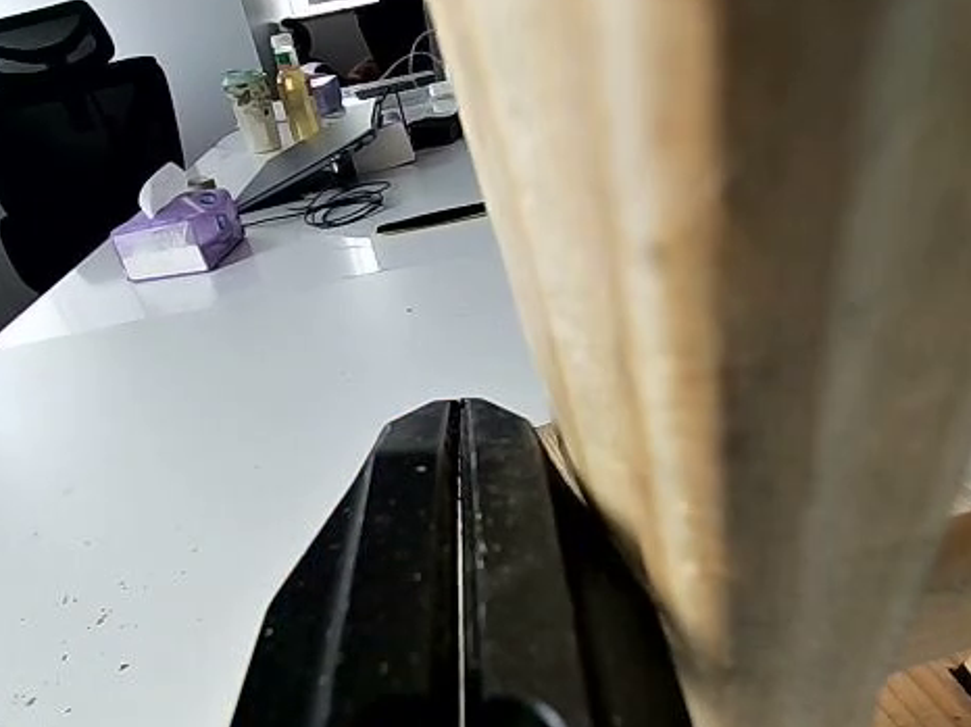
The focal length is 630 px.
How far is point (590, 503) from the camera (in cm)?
7.5
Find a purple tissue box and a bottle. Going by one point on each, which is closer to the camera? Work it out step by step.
Purple tissue box: pixel (196, 230), depth ≈ 68.7 cm
Bottle: pixel (292, 86), depth ≈ 117.1 cm
Depths: 68.7 < 117.1
Answer: purple tissue box
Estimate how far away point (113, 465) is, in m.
0.40
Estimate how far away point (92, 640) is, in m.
0.28
